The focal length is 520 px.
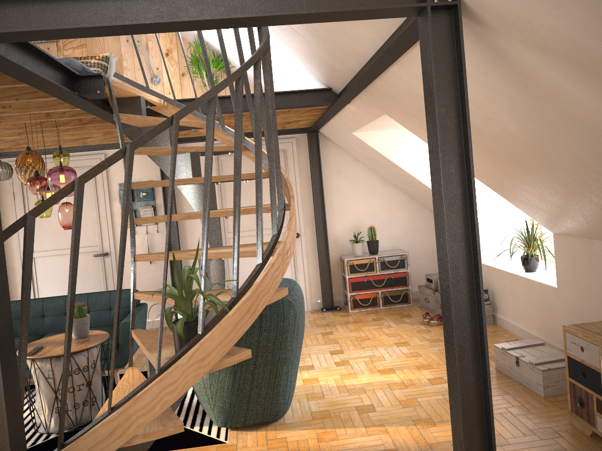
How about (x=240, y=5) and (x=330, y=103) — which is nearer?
(x=240, y=5)

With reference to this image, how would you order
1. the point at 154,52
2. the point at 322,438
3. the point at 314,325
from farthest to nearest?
the point at 154,52 > the point at 314,325 > the point at 322,438

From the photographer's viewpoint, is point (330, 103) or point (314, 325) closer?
point (330, 103)

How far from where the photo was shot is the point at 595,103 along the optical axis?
219 centimetres

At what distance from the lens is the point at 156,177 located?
6.73 m

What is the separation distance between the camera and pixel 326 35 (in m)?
3.43

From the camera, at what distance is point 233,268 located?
264 centimetres

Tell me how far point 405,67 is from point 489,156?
990 mm

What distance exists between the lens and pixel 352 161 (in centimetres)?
696

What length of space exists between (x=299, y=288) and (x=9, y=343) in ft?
7.11

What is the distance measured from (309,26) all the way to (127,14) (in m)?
1.68

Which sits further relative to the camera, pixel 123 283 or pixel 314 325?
pixel 123 283

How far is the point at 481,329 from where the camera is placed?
216 cm

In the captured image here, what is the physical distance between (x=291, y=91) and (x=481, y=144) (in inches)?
68.0

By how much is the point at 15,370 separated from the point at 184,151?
188cm

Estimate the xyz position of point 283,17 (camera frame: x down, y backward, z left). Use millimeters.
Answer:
(-736, -2059, 69)

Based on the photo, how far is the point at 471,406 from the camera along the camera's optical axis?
2204 mm

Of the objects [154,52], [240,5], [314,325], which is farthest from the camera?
[154,52]

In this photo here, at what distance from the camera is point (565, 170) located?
3.02 meters

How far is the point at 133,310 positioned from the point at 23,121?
195 cm

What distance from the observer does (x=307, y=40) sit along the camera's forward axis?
3755 millimetres

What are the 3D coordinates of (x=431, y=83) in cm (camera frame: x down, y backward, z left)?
(-49, -212, -53)

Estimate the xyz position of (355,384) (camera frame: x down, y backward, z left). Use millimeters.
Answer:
(1495, -4299, -449)
